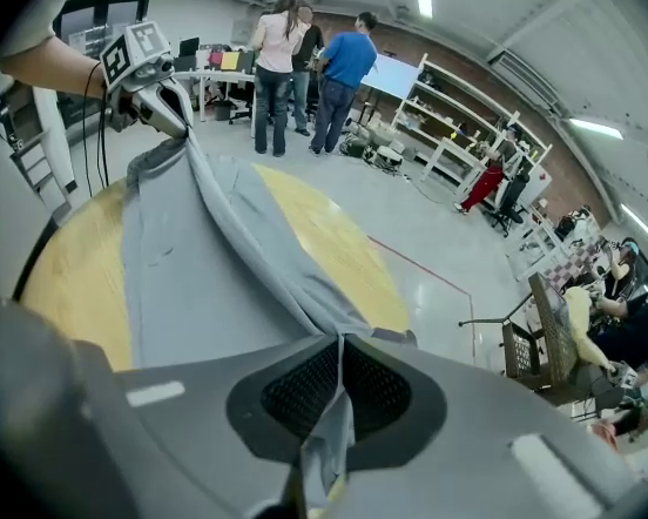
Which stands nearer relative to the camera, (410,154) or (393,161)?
(393,161)

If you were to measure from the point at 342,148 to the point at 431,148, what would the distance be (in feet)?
7.74

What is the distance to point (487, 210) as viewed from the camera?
2672 mm

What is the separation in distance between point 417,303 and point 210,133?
3060 millimetres

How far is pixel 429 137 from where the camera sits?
260.4cm

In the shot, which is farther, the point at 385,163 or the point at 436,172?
the point at 436,172

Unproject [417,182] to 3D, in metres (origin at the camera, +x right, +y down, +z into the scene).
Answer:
(1.446, -1.207, 2.373)

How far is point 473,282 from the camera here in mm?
1392

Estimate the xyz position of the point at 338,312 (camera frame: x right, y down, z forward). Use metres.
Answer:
(0.014, 0.052, 0.167)

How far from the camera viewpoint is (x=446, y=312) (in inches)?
44.55

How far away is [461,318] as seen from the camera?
1.12 metres

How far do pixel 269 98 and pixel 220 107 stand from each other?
1.44 metres

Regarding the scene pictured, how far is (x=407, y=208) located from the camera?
5.997ft

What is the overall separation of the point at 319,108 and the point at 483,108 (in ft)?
11.58

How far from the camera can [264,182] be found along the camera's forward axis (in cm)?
28.4

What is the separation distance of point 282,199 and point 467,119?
4.37 metres

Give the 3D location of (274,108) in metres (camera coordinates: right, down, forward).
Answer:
(-0.550, -1.507, 1.424)

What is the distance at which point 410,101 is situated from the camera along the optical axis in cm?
235.3

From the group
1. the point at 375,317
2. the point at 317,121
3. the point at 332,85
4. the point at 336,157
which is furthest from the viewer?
the point at 336,157

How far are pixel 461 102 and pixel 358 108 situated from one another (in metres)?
2.25

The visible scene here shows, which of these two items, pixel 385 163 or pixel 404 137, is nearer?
pixel 385 163

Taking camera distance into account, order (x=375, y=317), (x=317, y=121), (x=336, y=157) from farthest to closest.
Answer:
(x=336, y=157), (x=317, y=121), (x=375, y=317)

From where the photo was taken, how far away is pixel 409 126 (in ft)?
8.79
